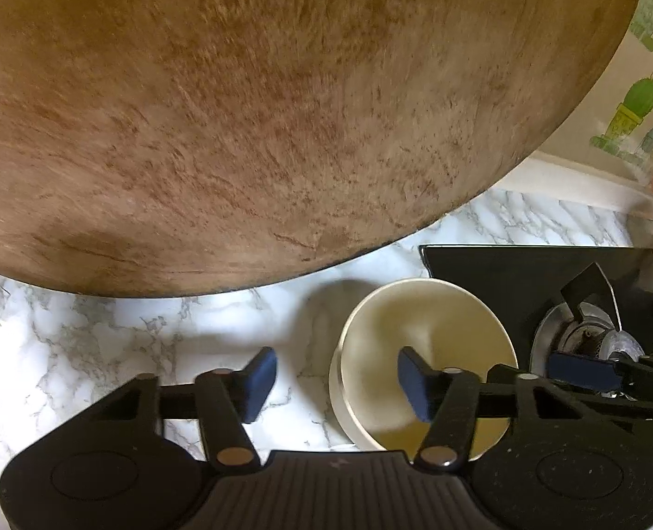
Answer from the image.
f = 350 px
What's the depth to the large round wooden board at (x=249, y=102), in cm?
About 11 cm.
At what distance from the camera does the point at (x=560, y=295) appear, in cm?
About 29 cm.
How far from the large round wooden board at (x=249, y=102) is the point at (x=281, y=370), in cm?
About 16 cm.
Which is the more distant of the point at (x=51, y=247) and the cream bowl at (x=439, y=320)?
The cream bowl at (x=439, y=320).
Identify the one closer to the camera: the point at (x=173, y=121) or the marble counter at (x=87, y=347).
The point at (x=173, y=121).
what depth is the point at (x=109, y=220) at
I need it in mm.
About 137 mm.
